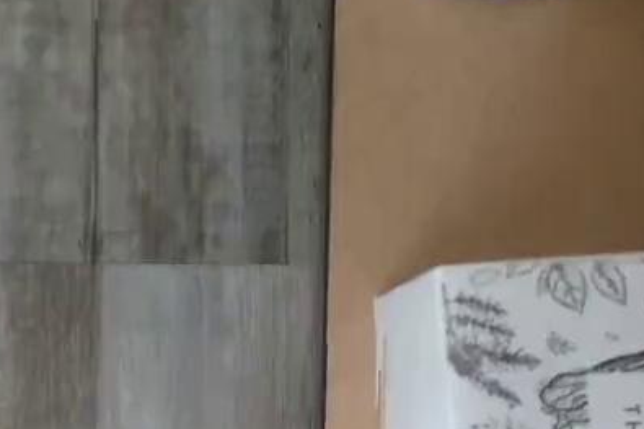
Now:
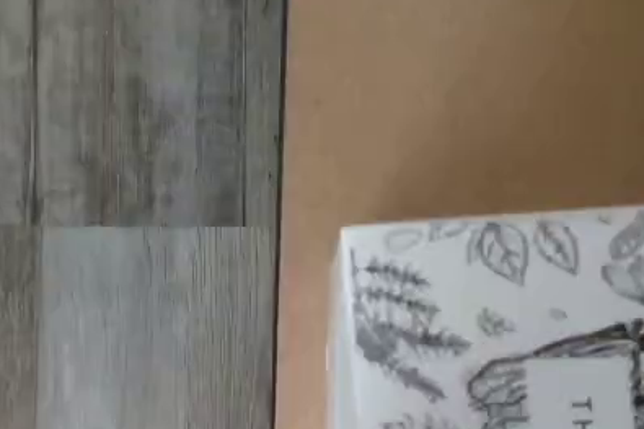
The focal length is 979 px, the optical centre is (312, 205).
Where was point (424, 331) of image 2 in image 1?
[504, 351]
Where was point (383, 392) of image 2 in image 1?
[472, 399]
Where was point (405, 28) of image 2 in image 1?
[440, 87]
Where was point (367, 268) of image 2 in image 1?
[456, 299]
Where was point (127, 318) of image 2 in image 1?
[179, 349]
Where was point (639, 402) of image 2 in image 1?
out of view
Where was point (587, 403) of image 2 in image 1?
[636, 408]
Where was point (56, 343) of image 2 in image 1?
[113, 372]
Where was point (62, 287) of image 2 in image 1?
[119, 321]
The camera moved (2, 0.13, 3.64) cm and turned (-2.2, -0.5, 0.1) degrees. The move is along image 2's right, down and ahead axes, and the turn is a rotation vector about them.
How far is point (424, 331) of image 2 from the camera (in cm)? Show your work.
Same point in image 1: (504, 351)
Lens distortion: small
With the camera's turn undone = (504, 351) rotated by (2.2, 0.5, -0.1) degrees = (512, 313)
Parallax in x = 512 − 424 = 88 px
Pixels from centre = 512 − 312 = 200 px
Depth = (focal length × move right − pixels from centre × move ahead) ÷ parallax = (979 × 2 − 200 × 3.64) ÷ 88 = (1958 − 728) ÷ 88 = 1230 ÷ 88 = 14.0 cm
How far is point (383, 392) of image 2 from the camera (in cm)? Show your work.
Same point in image 1: (472, 399)
Lens distortion: small
With the camera's turn undone = (472, 399) rotated by (2.2, 0.5, -0.1) degrees = (480, 360)
Parallax in x = 480 − 383 = 97 px
Pixels from centre = 480 − 312 = 168 px
Depth = (focal length × move right − pixels from centre × move ahead) ÷ parallax = (979 × 2 − 168 × 3.64) ÷ 97 = (1958 − 611.52) ÷ 97 = 1346.48 ÷ 97 = 13.9 cm
